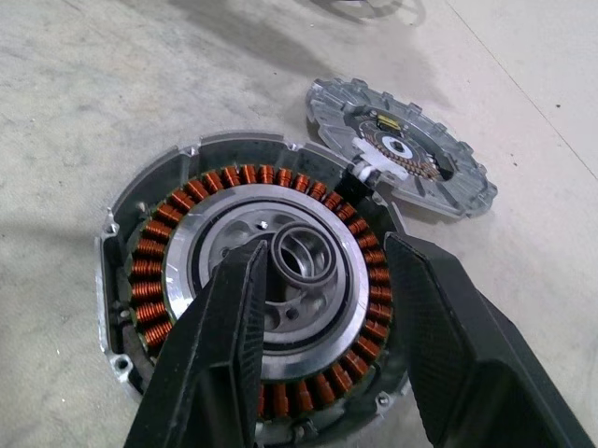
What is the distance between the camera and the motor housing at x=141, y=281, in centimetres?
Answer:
roughly 9.7 centimetres
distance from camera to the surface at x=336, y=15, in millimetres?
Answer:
roughly 229 millimetres
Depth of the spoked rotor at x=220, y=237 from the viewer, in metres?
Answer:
roughly 0.109 metres
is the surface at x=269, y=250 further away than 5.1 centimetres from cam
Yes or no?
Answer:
yes
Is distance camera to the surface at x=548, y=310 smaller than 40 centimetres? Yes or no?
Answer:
yes
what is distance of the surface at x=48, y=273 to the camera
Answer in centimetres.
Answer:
roughly 10.3 centimetres
